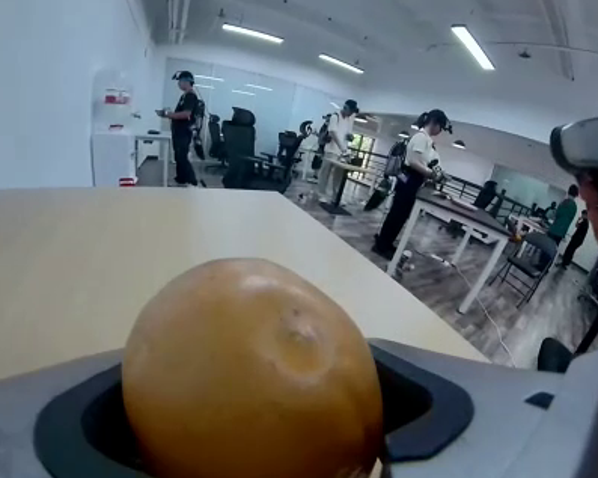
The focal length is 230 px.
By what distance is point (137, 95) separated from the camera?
2.343 metres

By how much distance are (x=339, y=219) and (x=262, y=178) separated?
1222 mm

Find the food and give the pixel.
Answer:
(252, 404)

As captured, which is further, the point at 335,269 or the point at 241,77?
the point at 241,77

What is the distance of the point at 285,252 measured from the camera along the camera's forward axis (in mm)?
423

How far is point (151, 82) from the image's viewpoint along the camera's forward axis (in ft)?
10.407

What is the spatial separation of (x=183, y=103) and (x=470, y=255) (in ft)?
14.772

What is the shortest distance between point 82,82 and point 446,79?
564.5 cm

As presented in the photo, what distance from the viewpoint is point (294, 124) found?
17.014 feet

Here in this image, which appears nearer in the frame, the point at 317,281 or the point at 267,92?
the point at 317,281

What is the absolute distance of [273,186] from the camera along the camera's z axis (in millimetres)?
2088

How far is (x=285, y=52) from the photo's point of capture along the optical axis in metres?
4.206

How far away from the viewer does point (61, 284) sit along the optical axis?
188 mm

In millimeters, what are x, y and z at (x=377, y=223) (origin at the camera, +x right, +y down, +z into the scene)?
(1122, -210, 3245)

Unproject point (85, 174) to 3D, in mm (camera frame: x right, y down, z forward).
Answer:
(-1375, -426, 1054)

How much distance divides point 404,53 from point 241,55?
3.456 metres

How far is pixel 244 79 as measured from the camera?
4119mm

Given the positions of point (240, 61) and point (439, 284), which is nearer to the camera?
point (439, 284)
